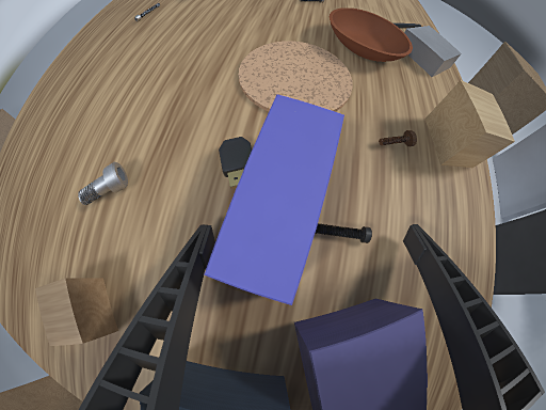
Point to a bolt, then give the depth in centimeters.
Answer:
(346, 232), 11.9 centimeters

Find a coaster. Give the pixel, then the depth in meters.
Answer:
(294, 75), 0.153 meters

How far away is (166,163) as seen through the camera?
135 millimetres

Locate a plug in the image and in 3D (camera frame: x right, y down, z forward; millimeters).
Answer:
(235,158), at (-22, -26, 127)

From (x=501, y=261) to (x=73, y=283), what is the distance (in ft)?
4.55

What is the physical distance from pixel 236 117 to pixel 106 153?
0.10 meters

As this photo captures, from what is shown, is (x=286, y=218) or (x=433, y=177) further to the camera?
(x=433, y=177)

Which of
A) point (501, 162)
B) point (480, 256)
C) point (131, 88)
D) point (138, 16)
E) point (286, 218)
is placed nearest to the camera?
point (286, 218)

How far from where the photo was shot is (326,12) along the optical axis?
193mm

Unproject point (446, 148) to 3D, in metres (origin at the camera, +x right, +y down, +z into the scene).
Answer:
(0.131, -0.042, 0.133)

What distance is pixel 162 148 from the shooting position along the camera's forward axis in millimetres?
138

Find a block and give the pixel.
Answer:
(277, 201)

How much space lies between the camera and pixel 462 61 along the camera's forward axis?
1.45 metres

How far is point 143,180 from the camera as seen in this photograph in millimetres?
131

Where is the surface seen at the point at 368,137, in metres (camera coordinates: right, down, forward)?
(0.067, -0.047, 0.145)

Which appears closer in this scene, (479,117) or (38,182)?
(479,117)

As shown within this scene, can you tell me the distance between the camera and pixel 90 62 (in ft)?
0.55

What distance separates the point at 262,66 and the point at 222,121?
5.8 cm

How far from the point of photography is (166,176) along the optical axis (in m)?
0.13

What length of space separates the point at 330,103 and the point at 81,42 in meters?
0.36

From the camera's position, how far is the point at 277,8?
0.19 metres
